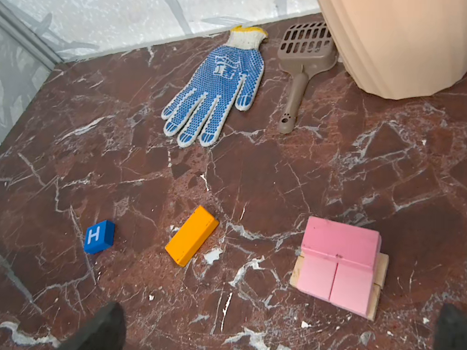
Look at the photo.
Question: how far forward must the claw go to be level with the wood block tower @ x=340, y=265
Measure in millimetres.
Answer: 125mm

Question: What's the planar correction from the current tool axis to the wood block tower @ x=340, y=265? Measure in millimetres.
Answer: 56mm right / 116mm down

